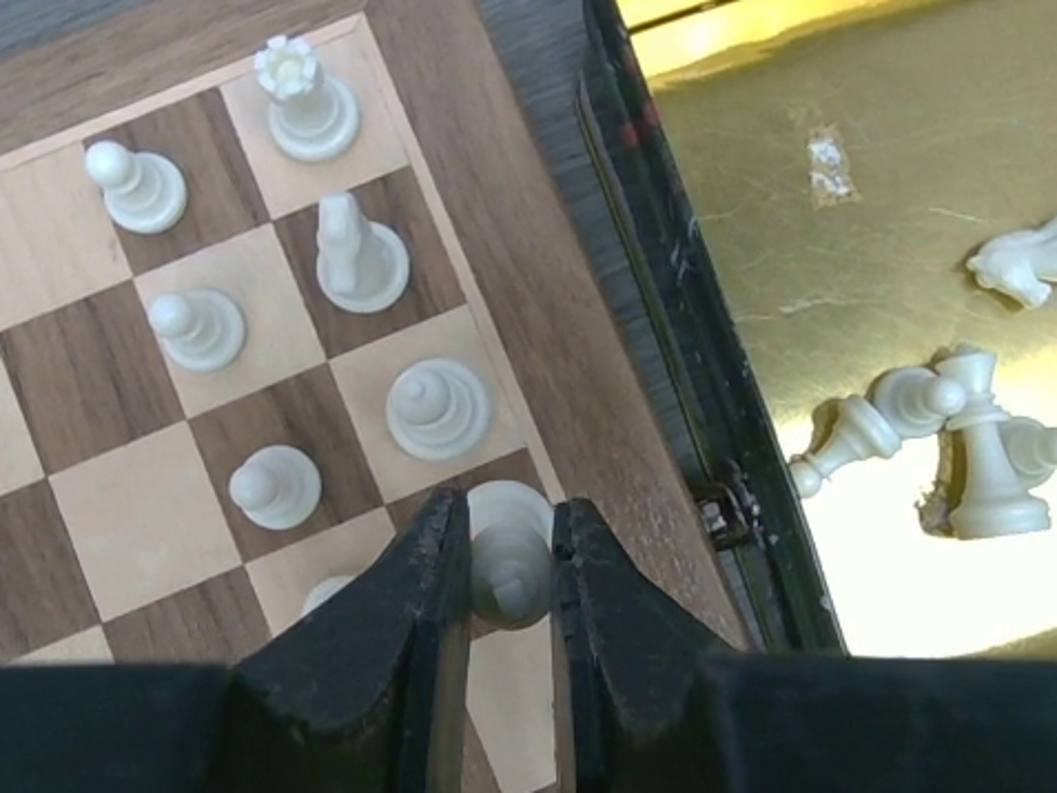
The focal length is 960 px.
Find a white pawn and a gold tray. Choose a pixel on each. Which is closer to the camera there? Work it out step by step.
White pawn: pixel (138, 176), depth ~ 17.4 cm
Gold tray: pixel (947, 49), depth ~ 21.5 cm
Depths: 17.4 < 21.5
Closer: white pawn
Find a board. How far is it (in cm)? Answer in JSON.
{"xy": [54, 448], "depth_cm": 18.7}
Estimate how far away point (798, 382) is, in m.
0.208
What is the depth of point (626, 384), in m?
0.188
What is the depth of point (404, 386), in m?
0.177
